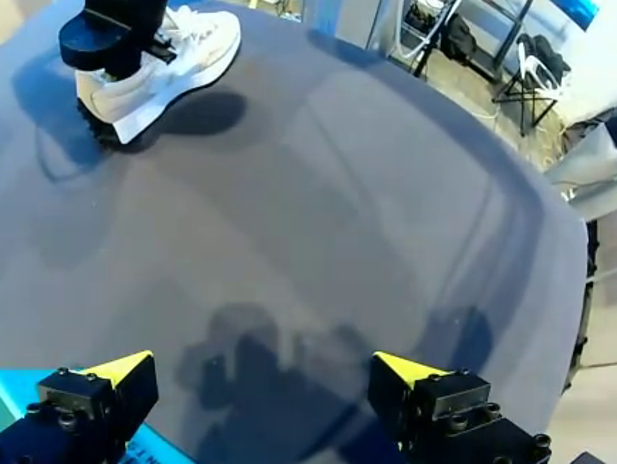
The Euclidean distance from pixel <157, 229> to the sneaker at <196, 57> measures 0.24 meters.
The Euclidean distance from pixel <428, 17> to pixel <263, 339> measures 2.64 meters.
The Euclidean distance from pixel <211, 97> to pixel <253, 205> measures 0.19 meters.
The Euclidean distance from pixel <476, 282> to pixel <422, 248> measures 0.09 meters.
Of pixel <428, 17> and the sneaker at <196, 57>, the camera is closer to the sneaker at <196, 57>.
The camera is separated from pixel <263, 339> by 0.28 meters.
